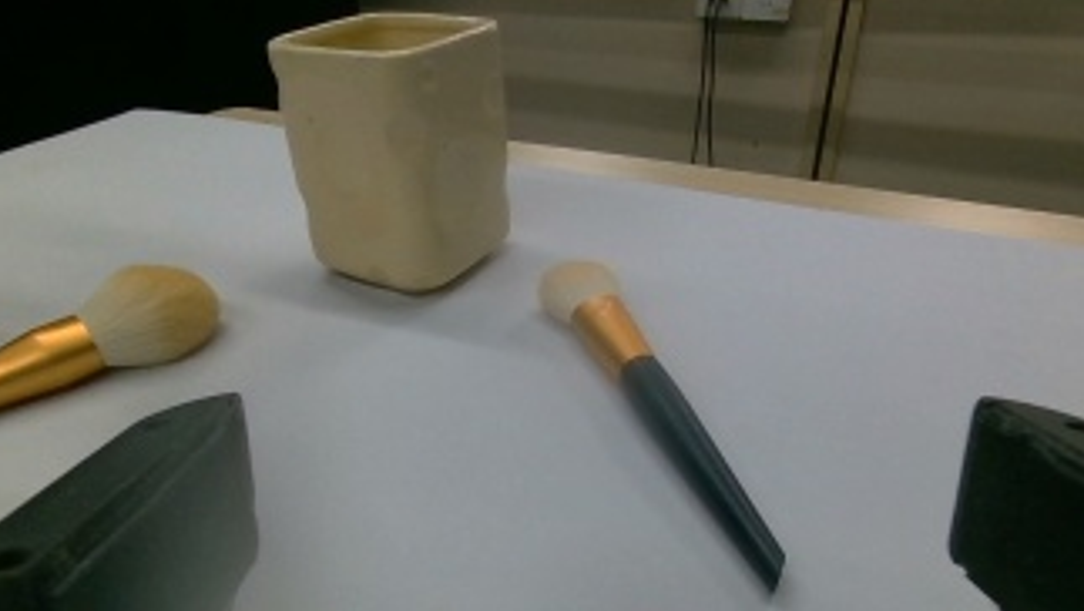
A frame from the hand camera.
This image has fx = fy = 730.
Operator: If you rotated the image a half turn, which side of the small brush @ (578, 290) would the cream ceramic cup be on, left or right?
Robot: right
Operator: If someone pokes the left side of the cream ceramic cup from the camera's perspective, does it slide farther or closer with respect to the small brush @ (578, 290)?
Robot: closer
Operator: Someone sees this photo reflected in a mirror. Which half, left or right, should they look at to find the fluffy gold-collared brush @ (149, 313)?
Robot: right
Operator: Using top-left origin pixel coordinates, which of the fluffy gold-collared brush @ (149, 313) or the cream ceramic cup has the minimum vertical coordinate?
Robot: the cream ceramic cup
